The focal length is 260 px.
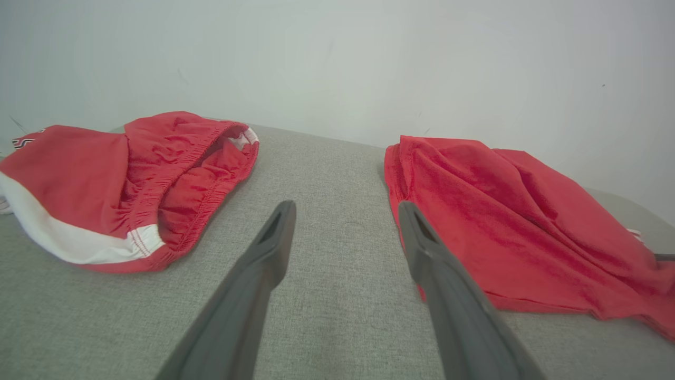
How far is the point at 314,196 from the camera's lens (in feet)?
0.935

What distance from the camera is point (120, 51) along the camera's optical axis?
0.536 meters

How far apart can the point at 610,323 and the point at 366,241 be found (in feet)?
0.779

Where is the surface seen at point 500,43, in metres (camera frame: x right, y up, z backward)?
(0.346, 0.337, -0.536)

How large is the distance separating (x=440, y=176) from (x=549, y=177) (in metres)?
0.129

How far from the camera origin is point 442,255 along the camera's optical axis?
0.078 metres

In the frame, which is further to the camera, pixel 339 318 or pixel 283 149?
pixel 283 149

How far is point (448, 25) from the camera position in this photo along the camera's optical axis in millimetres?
519

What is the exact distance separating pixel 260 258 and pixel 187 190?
0.645ft

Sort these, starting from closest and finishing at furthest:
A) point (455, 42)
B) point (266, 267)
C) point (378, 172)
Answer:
point (266, 267) → point (378, 172) → point (455, 42)

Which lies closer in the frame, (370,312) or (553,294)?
(370,312)

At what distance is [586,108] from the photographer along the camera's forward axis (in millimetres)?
609

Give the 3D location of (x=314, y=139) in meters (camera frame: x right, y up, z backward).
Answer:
(-0.042, 0.105, -0.440)

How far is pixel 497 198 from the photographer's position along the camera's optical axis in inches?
11.42

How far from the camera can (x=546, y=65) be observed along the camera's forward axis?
1.833ft

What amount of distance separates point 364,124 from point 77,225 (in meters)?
0.556

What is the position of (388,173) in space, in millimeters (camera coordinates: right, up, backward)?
(63, 34, -328)

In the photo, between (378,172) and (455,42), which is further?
(455,42)

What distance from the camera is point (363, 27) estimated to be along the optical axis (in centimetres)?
52.1

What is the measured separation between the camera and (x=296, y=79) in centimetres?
57.4

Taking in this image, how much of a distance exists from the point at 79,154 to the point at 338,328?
286mm

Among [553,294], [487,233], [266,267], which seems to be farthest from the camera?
[487,233]

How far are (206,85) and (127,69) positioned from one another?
18.0cm
